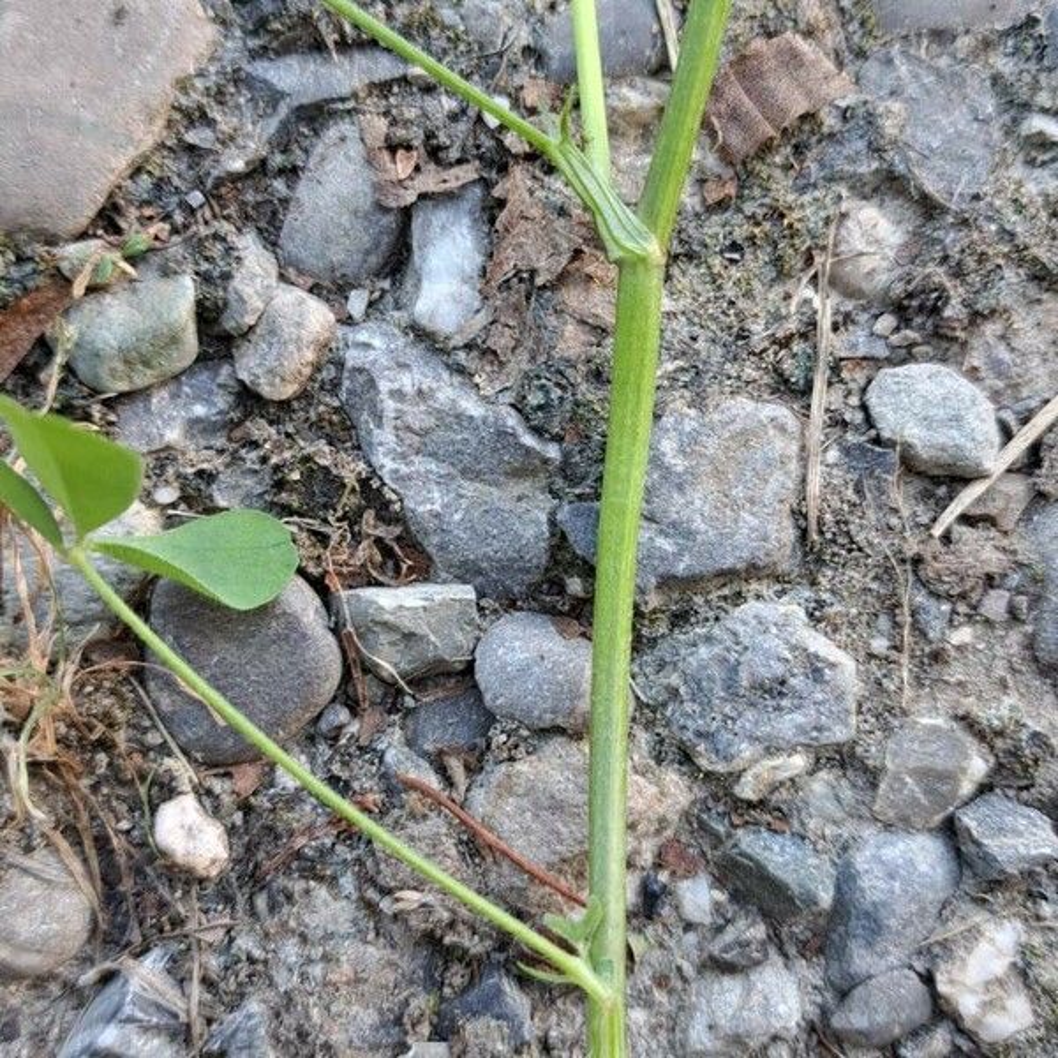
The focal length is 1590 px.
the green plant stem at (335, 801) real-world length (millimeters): 63
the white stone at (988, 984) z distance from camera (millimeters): 152
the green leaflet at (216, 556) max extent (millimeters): 20
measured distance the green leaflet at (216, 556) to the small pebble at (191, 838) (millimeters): 28
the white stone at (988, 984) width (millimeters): 11
